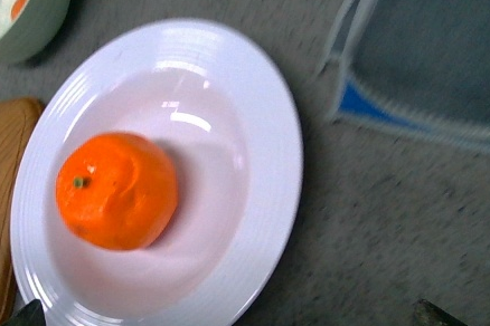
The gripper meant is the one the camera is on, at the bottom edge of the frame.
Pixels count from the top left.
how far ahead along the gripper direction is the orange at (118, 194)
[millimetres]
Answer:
around 142mm
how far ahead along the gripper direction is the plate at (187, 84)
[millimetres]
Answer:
around 214mm
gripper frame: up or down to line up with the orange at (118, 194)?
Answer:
down
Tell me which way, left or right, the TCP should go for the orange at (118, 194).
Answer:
left
